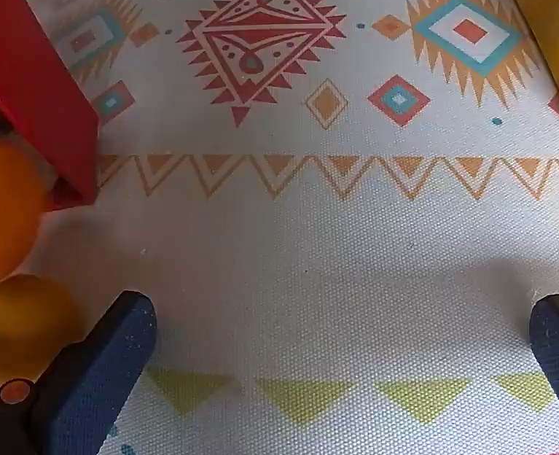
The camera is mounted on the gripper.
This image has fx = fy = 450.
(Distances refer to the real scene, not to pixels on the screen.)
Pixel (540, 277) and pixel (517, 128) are 2 inches apart.
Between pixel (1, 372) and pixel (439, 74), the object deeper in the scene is pixel (439, 74).
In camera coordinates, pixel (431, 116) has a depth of 6 inches.
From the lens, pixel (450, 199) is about 5 inches away.
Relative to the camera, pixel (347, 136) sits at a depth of 6 inches.
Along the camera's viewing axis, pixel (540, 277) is 4 inches out.
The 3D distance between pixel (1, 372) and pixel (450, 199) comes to 5 inches.
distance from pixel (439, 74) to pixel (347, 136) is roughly 2 inches
